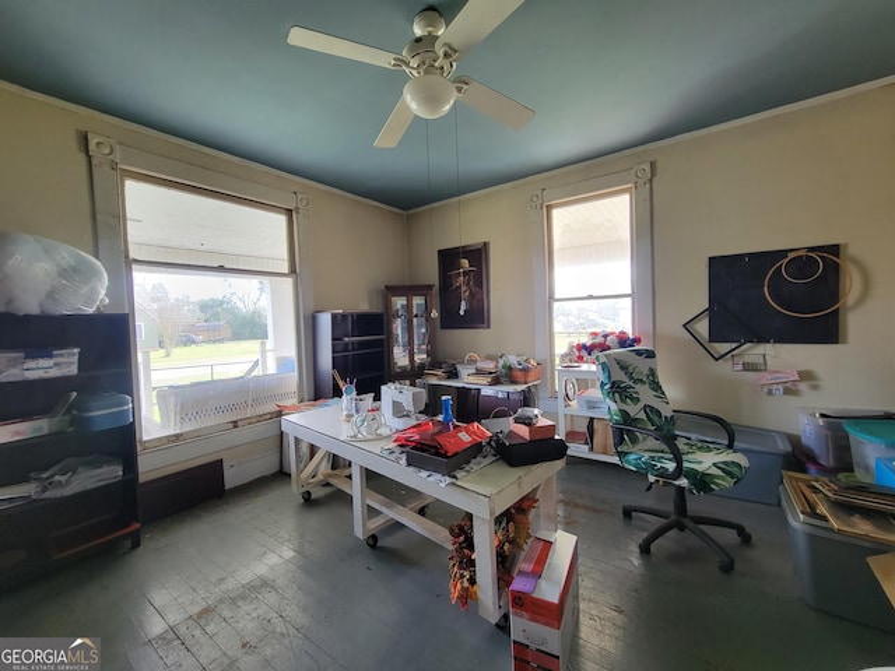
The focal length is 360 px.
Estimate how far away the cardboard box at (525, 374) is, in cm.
355.3
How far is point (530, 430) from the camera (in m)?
1.709
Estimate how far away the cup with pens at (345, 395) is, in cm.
243.9
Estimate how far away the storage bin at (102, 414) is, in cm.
217.6
